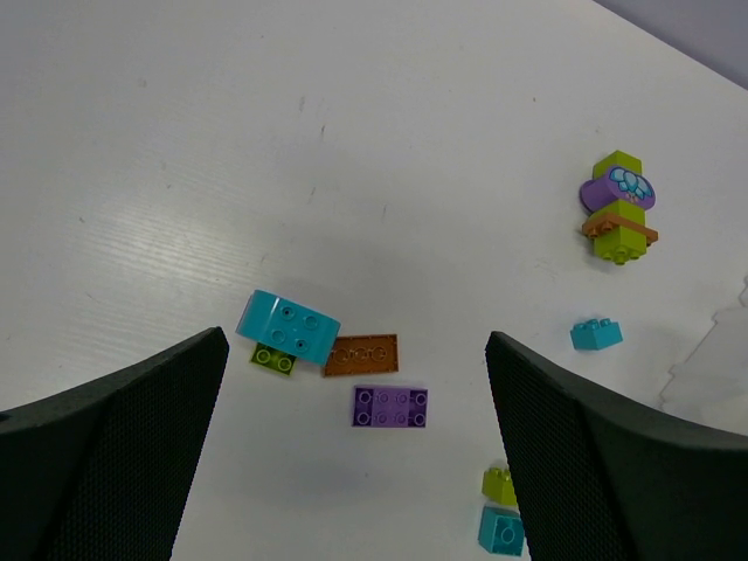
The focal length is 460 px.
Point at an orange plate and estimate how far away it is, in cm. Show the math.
Position in the image: (362, 353)
Edges: (358, 335), (361, 373)
Apparent size = √((361 − 358)² + (373 − 335)²) = 38 px
Actual size ≈ 3.0 cm
Distance from the camera = focal length × actual size / apparent size = 460 × 3.0 / 38 = 36.3 cm
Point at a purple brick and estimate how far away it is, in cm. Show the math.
Position in the image: (380, 406)
Edges: (354, 406), (426, 406)
Apparent size = 426 − 354 = 72 px
Actual size ≈ 6.0 cm
Distance from the camera = focal length × actual size / apparent size = 460 × 6.0 / 72 = 38.3 cm
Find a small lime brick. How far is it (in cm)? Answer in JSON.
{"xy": [620, 158], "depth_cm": 44.2}
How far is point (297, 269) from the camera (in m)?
0.372
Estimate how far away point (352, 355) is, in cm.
37.1
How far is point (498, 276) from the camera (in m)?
0.427
